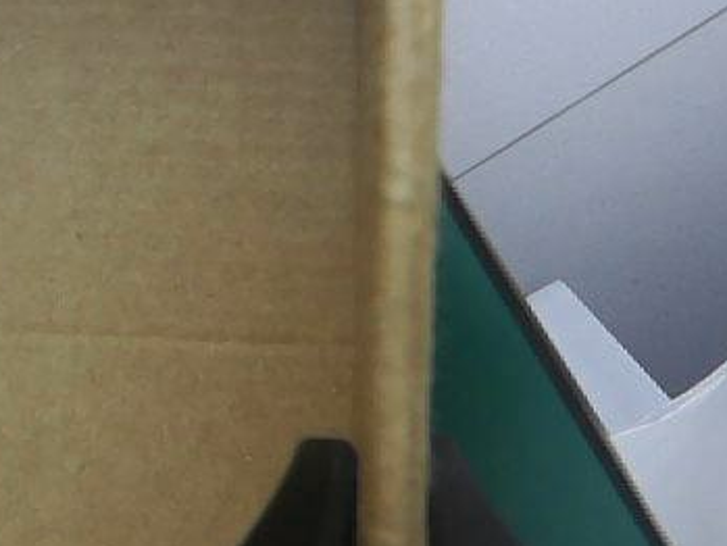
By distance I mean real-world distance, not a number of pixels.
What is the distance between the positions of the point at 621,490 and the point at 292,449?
0.058 meters

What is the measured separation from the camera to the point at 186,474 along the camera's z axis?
184mm

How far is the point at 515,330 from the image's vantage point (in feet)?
0.584

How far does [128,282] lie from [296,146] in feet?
0.125

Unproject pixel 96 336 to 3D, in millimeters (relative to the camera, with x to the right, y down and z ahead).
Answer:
(-47, 11, 181)

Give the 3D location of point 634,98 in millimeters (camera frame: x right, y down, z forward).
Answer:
(199, -128, 755)

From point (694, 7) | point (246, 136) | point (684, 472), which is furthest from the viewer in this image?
point (694, 7)

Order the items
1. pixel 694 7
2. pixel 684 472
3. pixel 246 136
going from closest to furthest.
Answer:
1. pixel 246 136
2. pixel 684 472
3. pixel 694 7

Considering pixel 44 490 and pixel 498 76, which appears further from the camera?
pixel 498 76

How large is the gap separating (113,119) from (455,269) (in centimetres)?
6.3

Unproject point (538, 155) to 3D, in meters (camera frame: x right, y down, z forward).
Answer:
(0.132, -0.089, 0.771)

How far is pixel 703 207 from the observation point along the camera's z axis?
787 millimetres

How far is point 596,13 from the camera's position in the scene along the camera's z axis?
2.400ft

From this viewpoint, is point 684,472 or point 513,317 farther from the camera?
point 684,472

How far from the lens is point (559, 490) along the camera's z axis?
0.598 ft

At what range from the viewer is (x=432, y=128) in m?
0.086

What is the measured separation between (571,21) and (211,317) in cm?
61.2

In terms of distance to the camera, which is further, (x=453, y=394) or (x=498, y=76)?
(x=498, y=76)

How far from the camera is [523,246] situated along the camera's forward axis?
2.610 ft

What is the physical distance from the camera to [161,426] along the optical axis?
0.183 m

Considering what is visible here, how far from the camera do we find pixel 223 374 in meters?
0.180

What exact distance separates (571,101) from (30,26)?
622 mm

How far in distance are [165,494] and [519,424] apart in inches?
2.52
